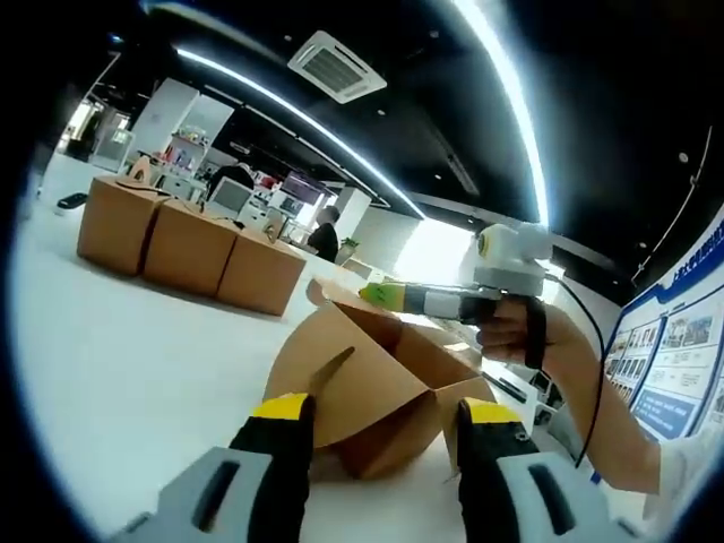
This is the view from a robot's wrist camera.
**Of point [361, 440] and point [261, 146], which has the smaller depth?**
point [361, 440]

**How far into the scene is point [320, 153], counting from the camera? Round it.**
4.5 meters

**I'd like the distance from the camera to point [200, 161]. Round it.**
2.4 meters

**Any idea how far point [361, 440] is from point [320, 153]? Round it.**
5.5 meters

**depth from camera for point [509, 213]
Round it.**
3.5 meters

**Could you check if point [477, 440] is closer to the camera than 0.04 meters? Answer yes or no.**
no

